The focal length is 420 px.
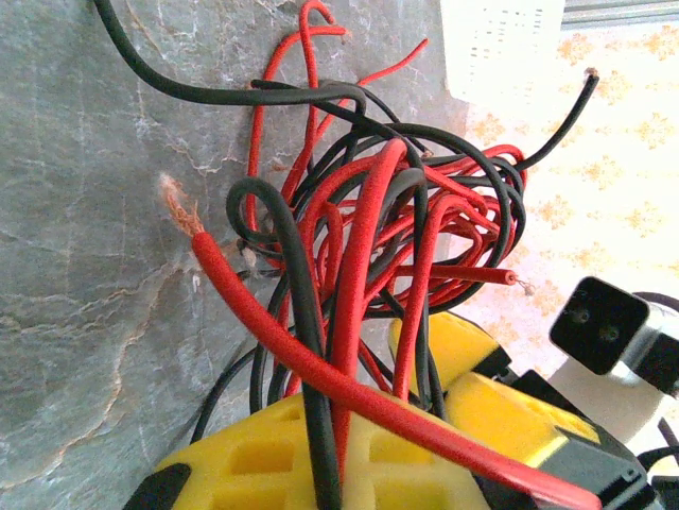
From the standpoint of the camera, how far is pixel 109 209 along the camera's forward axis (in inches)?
4.04

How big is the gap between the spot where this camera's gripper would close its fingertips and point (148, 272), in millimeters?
65

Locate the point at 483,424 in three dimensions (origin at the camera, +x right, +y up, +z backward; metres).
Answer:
(0.052, -0.059, -0.146)

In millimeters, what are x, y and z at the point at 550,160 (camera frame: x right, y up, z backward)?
(364, 160, -700)

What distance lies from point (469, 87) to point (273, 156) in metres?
0.36

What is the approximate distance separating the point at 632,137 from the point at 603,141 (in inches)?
1.61

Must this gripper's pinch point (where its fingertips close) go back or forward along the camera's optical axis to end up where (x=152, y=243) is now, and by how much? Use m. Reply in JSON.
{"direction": "forward", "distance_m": 0.023}

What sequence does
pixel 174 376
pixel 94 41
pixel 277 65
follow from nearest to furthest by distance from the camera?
1. pixel 94 41
2. pixel 174 376
3. pixel 277 65

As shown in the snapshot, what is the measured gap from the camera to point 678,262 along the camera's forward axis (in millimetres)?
615

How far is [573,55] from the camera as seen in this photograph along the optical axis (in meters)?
0.71

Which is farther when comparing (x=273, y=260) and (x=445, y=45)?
(x=445, y=45)

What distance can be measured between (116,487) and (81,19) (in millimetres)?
118

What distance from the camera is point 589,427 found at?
0.17 metres

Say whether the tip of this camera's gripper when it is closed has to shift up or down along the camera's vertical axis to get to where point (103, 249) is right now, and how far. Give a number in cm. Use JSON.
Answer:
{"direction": "up", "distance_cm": 3.6}

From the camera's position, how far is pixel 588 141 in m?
0.68

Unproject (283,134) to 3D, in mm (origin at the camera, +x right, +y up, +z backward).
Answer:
(-21, 50, -173)

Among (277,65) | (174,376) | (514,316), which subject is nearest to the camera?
(174,376)

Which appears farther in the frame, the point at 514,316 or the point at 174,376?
the point at 514,316

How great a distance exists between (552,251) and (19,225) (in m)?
0.73

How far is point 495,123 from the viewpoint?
2.430ft

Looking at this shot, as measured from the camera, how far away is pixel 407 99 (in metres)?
0.34

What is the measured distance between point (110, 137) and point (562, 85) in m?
0.80

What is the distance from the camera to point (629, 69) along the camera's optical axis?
67.2cm

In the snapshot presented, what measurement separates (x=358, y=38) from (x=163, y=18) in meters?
0.15

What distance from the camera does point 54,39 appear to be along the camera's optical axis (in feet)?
0.28

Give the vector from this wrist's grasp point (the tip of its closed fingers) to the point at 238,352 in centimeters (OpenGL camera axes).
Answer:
(-3.9, -0.3, -6.8)

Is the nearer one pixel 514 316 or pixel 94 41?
pixel 94 41
